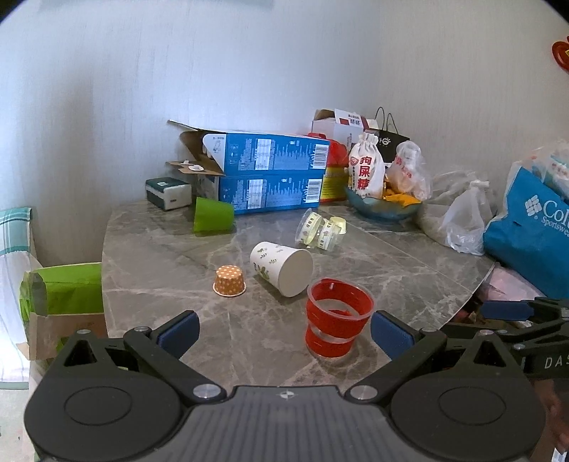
Find the depth of the blue boxes @ column 270, row 170. Answer in centimeters. A rough figure will do. Reply in plain English. Measured from the camera, the blue boxes @ column 270, row 170 are 64 cm away.
I need the actual distance from the blue boxes @ column 270, row 170 to the grey marble table @ column 159, row 277, not the on-screen one. Answer in centimeters. A rough figure will do. Reply in plain English. The distance separating the blue boxes @ column 270, row 170 and the grey marble table @ column 159, row 277 is roughly 39 cm.
How much distance separates the camera from the grey marble table @ column 159, row 277? Answer in centimeters. A rough figure will do. Reply in plain English. In this image, the depth of the grey marble table @ column 159, row 277 is roughly 39 cm.
Estimate the distance between the camera and pixel column 120, row 207. Answer in centimeters. A rough figure will do. Reply in plain English. The depth of pixel column 120, row 207 is 66 cm.
